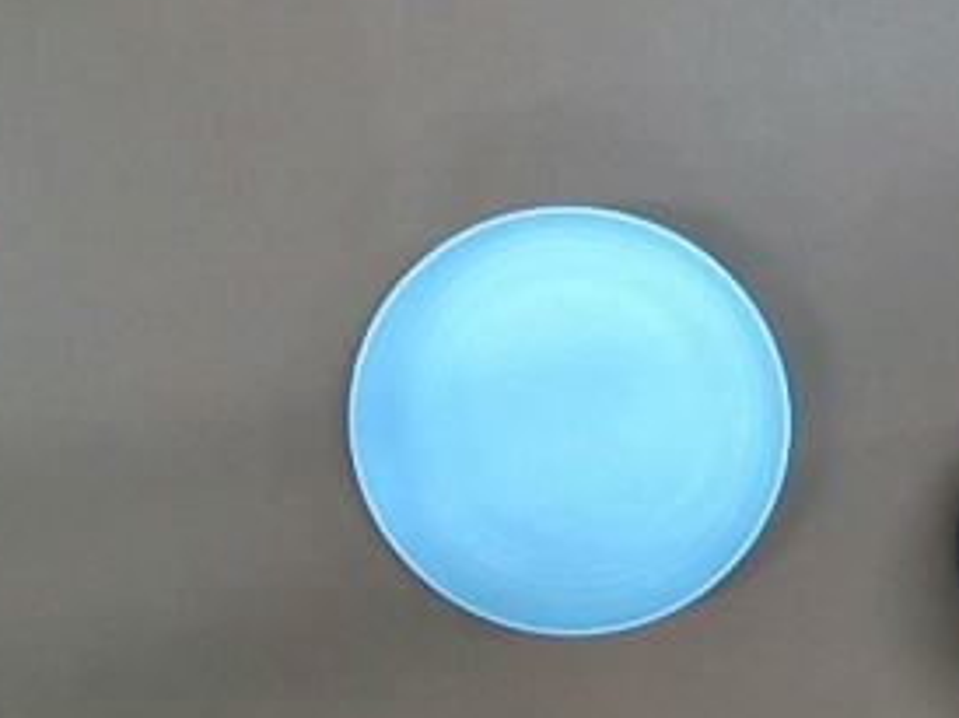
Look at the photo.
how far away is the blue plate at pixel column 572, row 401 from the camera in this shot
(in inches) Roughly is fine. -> 25 in or so.
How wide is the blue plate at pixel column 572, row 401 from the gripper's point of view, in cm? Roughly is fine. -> Maybe 20 cm.
